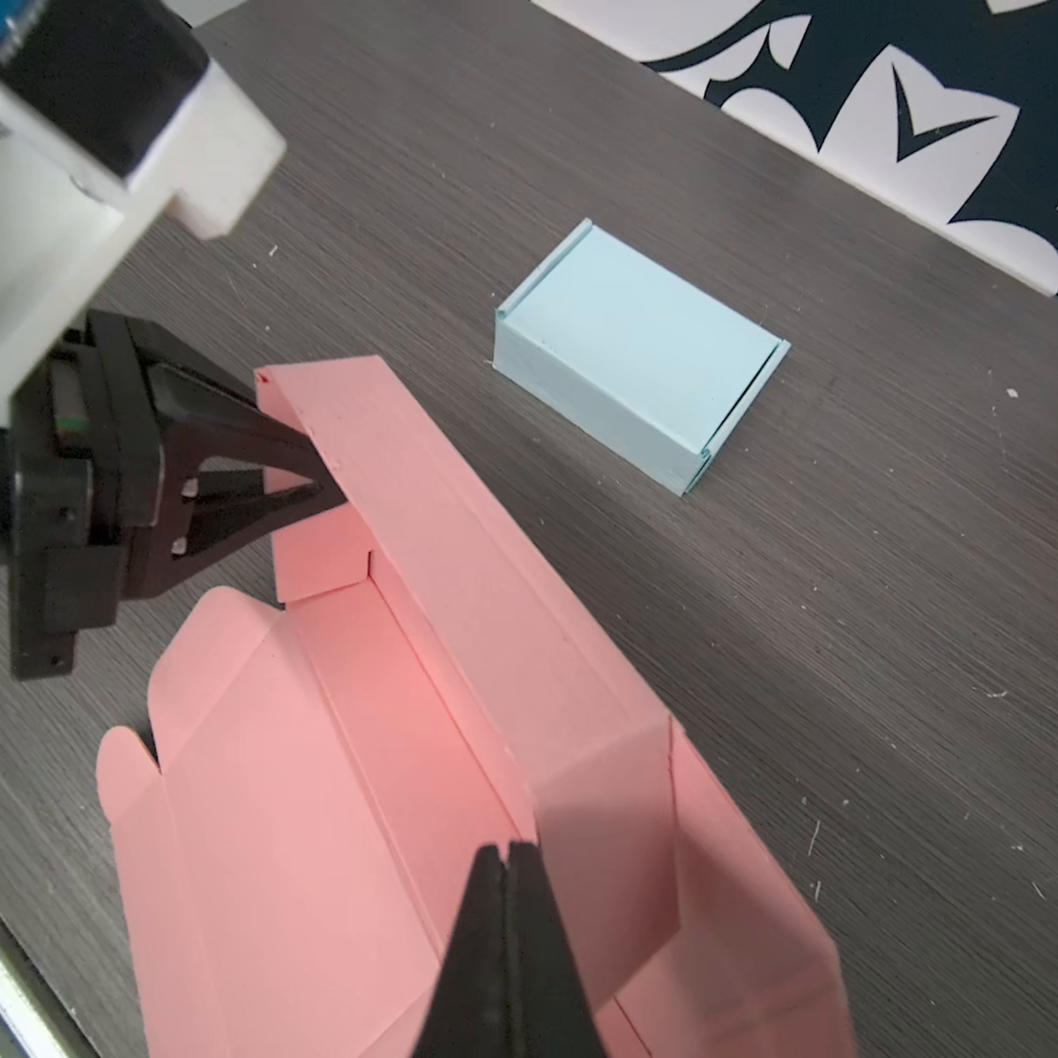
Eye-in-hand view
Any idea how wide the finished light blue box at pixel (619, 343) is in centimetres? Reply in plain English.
15.4 cm wide.

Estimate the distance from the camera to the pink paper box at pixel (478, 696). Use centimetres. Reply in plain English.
11.5 cm.

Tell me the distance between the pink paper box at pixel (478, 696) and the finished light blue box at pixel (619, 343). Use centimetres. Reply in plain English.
Roughly 28.9 cm.

